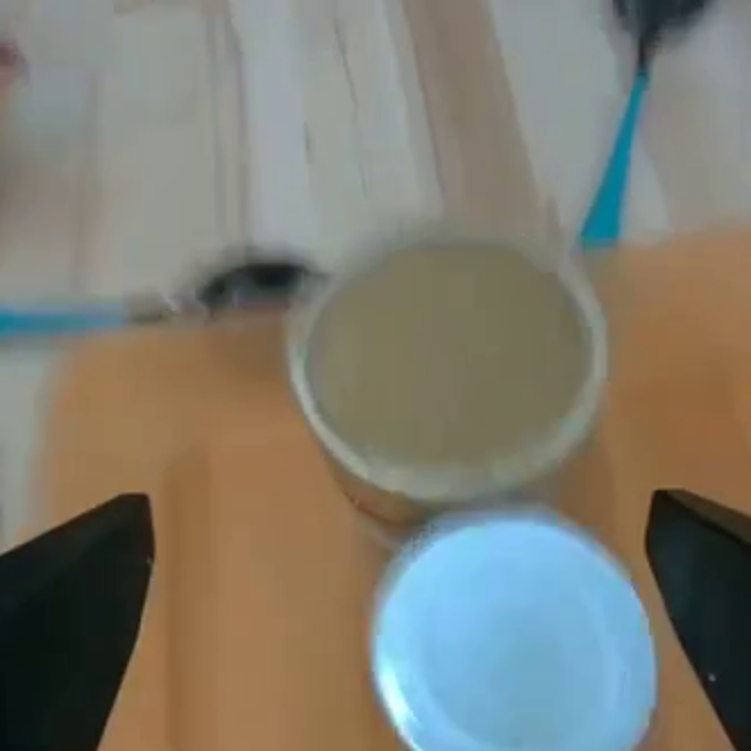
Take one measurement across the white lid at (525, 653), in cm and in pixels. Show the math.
Actual size ≈ 4.4 cm
Opposite edges: (373, 653), (654, 653)
Size in pixels = 654 − 373 = 281 px
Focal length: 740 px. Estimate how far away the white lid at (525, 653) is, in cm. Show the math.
Depth = focal length × actual size ÷ size in pixels = 740 × 4.4 ÷ 281 = 11.6 cm
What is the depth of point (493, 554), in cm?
12.3
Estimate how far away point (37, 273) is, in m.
0.30
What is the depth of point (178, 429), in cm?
26.0
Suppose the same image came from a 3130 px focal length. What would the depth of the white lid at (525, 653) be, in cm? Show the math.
Depth = focal length × actual size ÷ size in pixels = 3130 × 4.4 ÷ 281 = 49.0 cm
